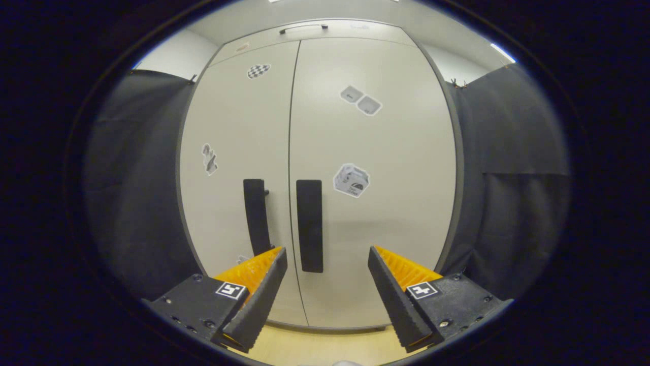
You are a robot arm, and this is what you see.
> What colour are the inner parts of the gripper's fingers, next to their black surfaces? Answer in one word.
Orange
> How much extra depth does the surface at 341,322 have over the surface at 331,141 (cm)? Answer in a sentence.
Depth-wise, the surface at 341,322 exceeds the surface at 331,141 by 7.1 cm.
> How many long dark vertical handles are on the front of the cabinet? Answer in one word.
Two
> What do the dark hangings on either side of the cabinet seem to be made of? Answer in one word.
Fabric
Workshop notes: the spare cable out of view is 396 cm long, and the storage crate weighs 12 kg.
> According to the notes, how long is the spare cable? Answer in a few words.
396 cm
